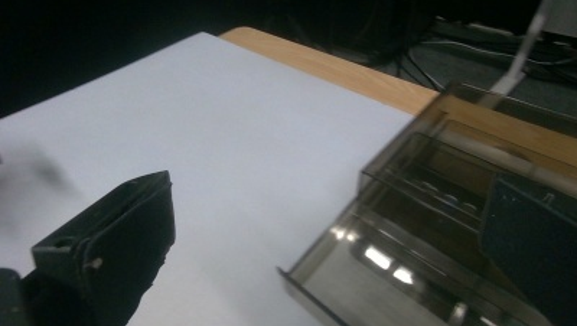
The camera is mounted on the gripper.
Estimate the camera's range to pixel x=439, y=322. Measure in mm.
about 221 mm
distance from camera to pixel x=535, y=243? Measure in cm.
about 6.9 cm
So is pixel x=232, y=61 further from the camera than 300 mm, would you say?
yes
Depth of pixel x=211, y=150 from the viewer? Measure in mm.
about 369 mm
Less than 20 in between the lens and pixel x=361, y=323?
yes
